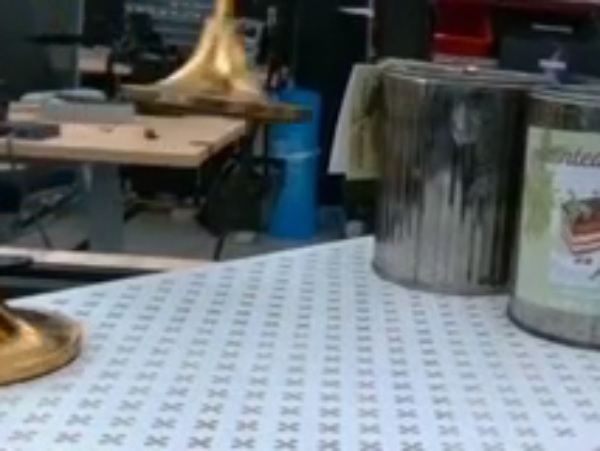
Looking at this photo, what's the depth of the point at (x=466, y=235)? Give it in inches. 15.0 inches
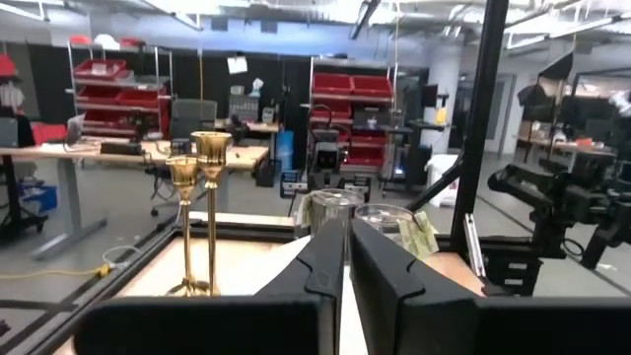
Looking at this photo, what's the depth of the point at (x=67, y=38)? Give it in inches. 187.4 inches
